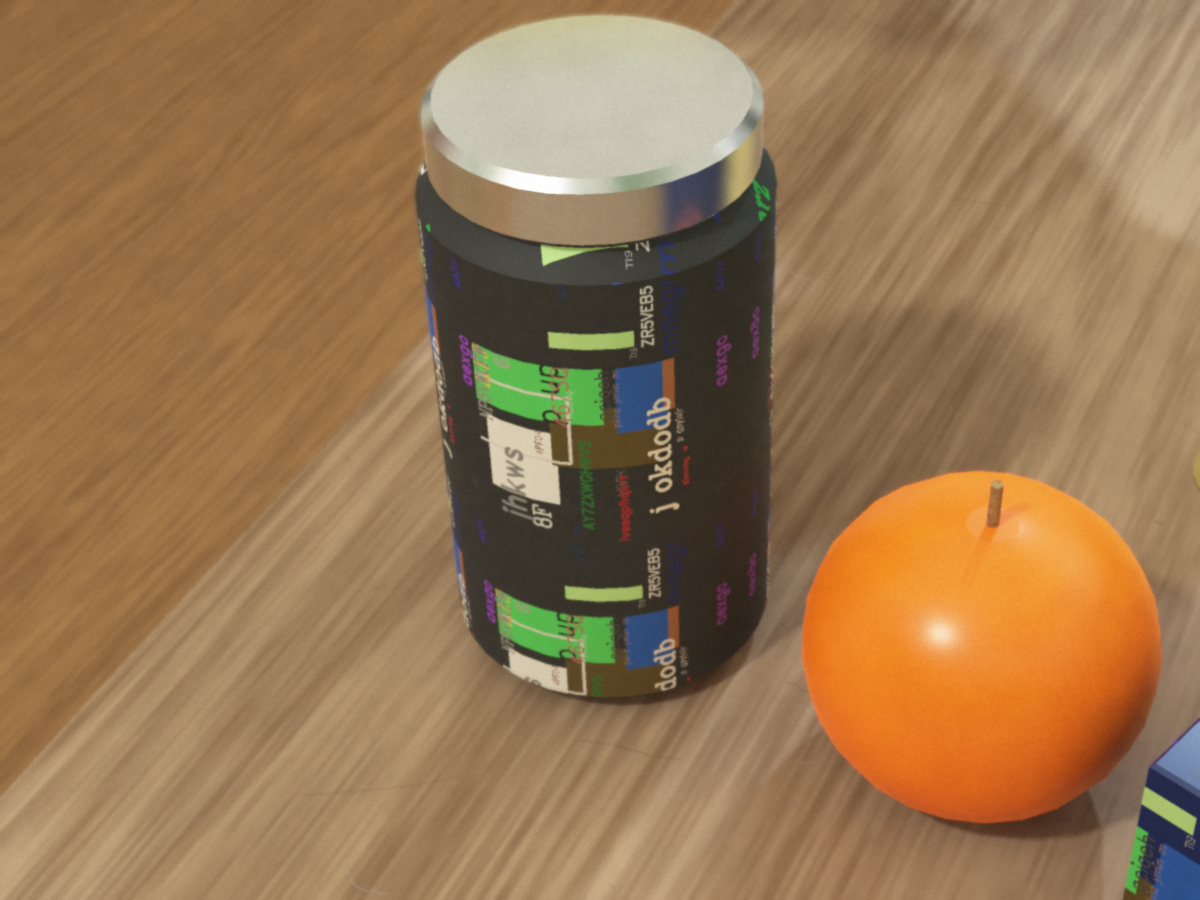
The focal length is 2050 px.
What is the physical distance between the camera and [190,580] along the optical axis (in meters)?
1.81

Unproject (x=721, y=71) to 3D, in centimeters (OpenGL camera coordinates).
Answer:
(2.3, 7.3, -39.7)

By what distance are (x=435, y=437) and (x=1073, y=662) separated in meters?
0.20

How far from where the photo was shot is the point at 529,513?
41.9cm

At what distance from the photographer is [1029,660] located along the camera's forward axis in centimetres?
38.4

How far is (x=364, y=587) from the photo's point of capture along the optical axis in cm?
48.7

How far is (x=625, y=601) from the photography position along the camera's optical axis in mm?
430

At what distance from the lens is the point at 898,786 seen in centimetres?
40.4

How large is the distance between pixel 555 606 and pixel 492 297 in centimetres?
7.8

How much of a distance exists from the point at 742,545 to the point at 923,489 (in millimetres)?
45

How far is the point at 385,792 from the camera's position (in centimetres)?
43.8

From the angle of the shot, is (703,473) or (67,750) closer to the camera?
(703,473)

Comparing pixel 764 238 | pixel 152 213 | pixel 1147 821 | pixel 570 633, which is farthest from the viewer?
pixel 152 213

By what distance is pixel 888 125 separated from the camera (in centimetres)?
63.9

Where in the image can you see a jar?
(603, 347)

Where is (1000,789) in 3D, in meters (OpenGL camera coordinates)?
(0.077, -0.065, -0.393)

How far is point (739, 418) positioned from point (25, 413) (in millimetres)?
1688

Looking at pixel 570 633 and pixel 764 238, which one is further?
pixel 570 633
